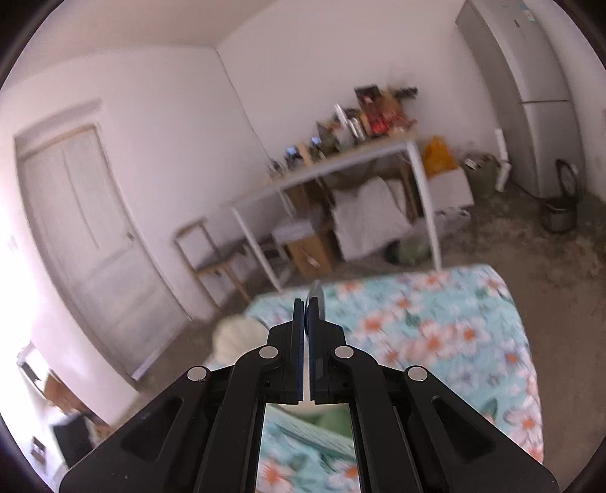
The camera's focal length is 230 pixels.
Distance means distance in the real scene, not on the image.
Straight-line distance, the spot at column 254, row 204 to the spot at column 237, row 327: 2.19 m.
Between the spot at column 187, row 319 and the spot at column 269, row 138, the object deeper in the scene is the spot at column 269, row 138.
The spot at column 254, row 204 sits 2.30 m from the camera.
The estimated distance from the spot at column 187, row 319 to the spot at column 269, row 138 is 2.05 m.
A straight line from the spot at column 205, row 257 to the spot at column 304, row 204 would be 0.93 m long.
In this photo, of the spot at column 205, row 257 and the spot at column 237, row 327, the more distant one is the spot at column 205, row 257.
The estimated depth of the spot at column 139, row 125 from the camera is 1.37 m.
The image puts the spot at column 304, row 204 at a depth of 1.98 m.
